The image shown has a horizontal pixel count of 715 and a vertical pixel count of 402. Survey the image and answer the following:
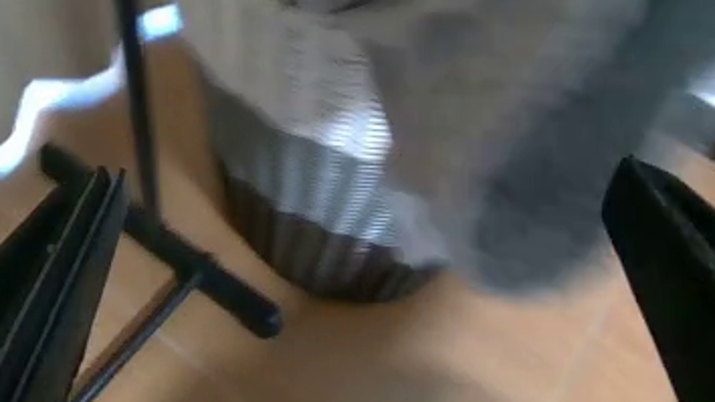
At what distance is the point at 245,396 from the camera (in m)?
0.77

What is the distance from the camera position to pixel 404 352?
2.792ft

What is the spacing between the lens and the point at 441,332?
879mm

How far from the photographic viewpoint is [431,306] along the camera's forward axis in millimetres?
895

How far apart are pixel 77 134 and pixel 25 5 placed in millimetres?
210

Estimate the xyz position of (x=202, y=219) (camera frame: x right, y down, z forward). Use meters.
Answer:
(-0.211, 0.024, 0.877)

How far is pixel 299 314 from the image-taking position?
33.24 inches

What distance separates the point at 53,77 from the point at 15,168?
0.432 feet

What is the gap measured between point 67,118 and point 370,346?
1.673 ft

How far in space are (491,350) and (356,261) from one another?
258 millimetres

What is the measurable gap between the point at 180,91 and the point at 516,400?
64.1 cm

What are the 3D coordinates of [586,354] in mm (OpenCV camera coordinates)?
(312, 211, 916)

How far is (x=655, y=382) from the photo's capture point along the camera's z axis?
91.6cm

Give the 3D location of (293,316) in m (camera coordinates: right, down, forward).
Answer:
(-0.084, 0.148, 0.841)

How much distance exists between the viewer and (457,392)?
84.0cm

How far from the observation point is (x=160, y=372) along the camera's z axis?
2.507 feet

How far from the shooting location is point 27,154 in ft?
2.76

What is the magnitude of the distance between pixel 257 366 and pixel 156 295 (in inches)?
6.12
